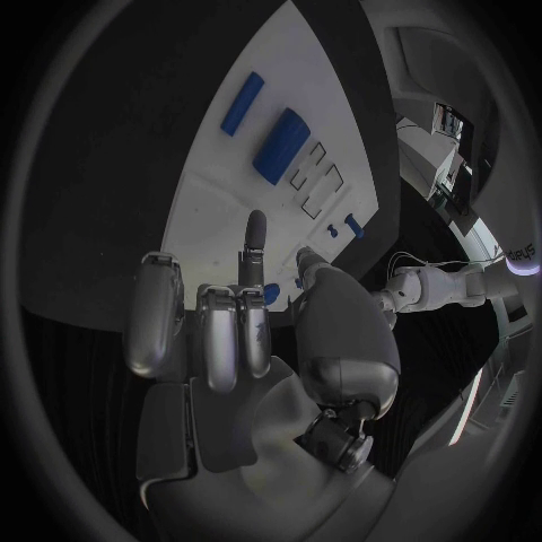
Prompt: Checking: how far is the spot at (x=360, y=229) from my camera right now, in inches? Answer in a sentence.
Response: The distance from the camera to the spot at (x=360, y=229) is 10 inches.

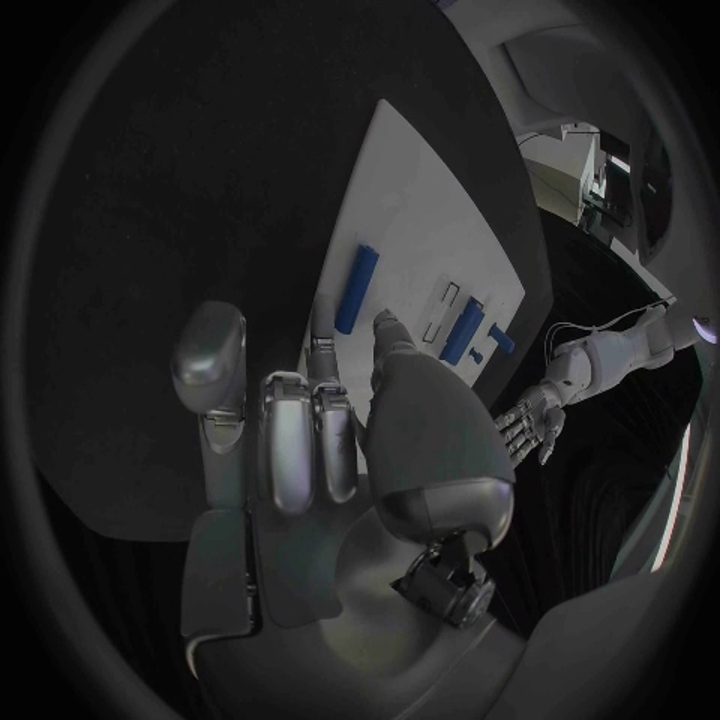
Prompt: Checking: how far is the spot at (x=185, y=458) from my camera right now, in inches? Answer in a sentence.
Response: The distance from the camera to the spot at (x=185, y=458) is 6 inches.

